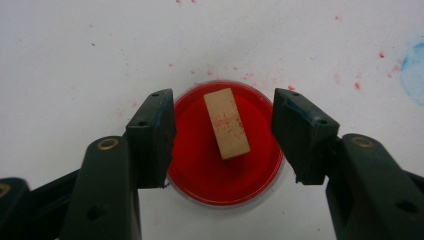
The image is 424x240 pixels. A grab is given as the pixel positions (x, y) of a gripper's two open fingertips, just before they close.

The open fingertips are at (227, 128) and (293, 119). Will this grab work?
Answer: No

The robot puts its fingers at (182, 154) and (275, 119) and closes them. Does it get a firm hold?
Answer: Yes

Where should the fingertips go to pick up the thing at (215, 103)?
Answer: [[194, 134], [256, 116]]

